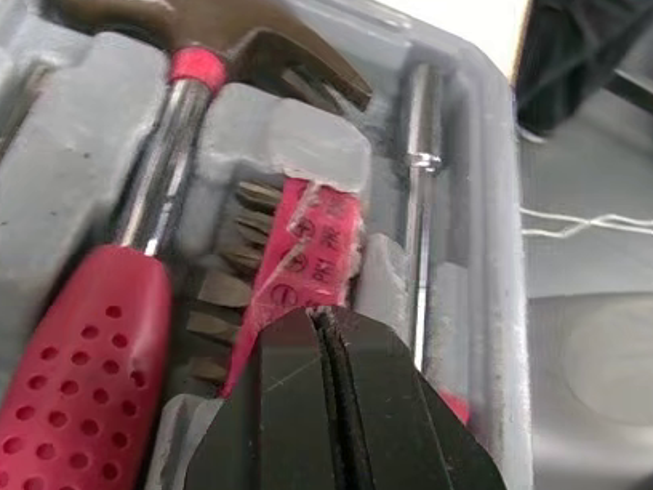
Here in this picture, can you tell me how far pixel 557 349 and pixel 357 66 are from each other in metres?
0.153

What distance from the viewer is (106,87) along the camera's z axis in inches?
4.71

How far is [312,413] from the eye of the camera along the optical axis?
67 millimetres

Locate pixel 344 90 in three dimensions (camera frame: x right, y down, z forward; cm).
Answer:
(0.4, -3.6, 15.0)

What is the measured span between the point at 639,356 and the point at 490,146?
0.130 meters

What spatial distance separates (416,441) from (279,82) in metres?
0.102

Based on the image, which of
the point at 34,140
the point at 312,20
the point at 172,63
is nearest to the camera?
the point at 34,140

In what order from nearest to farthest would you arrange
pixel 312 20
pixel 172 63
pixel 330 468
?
pixel 330 468
pixel 172 63
pixel 312 20

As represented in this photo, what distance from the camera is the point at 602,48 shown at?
42.42 inches

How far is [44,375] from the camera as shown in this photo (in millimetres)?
89

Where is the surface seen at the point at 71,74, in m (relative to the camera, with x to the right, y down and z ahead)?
(-0.049, -0.033, 0.119)

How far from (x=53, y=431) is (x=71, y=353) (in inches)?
0.47

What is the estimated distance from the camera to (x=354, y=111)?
0.151 m

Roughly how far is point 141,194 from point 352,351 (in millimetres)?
55

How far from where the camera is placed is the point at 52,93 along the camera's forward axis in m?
0.116

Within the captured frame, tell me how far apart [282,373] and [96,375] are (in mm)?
34

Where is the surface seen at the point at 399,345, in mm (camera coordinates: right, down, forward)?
(9, 13, 83)

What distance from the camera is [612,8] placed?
0.999m

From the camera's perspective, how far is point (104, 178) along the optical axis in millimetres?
111

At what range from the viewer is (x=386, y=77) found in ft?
0.518

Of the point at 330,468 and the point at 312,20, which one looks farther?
the point at 312,20

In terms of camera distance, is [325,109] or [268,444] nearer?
[268,444]

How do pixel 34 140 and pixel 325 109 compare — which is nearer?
pixel 34 140
